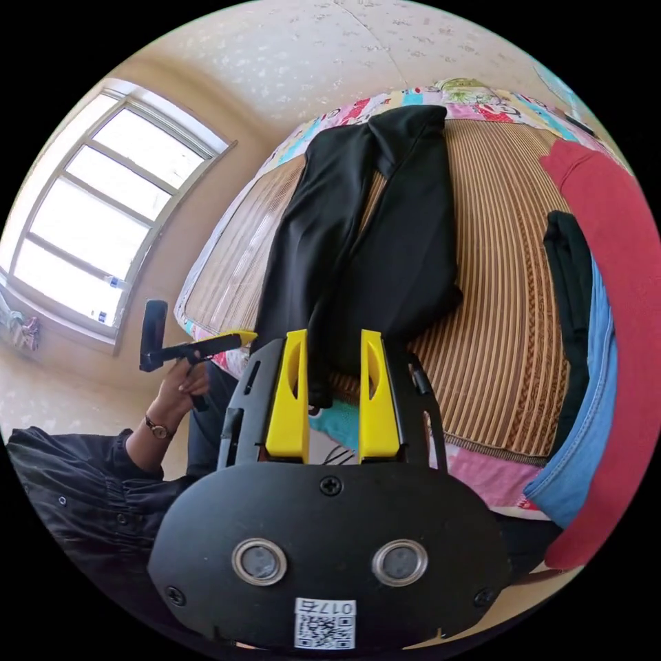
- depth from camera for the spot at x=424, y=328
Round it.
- 9 inches.
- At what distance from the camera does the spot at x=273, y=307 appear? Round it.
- 15 inches.
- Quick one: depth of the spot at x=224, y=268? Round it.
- 26 inches.
